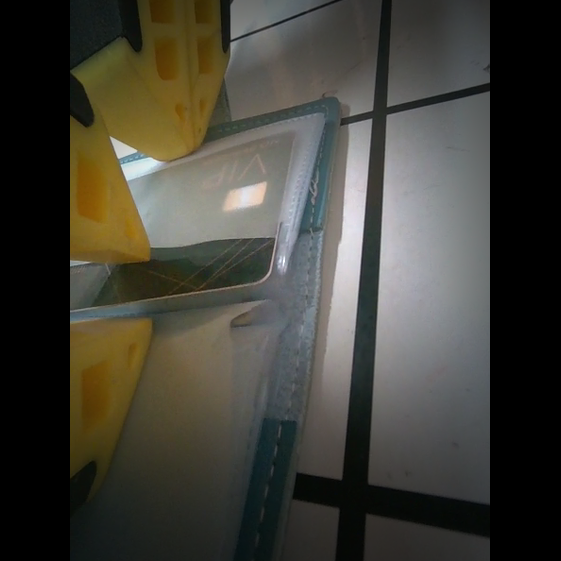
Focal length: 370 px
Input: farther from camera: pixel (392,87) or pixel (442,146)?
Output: Pixel (392,87).
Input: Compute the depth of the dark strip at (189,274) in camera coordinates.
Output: ~0.088 m.
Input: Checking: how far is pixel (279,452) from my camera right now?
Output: ~0.061 m.
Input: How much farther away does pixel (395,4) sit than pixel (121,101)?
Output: ~0.047 m.
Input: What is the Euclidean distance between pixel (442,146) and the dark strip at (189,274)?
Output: ~0.069 m.
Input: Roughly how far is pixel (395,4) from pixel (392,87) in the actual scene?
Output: ~0.061 m.
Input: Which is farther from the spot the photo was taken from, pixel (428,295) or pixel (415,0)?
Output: Pixel (415,0).
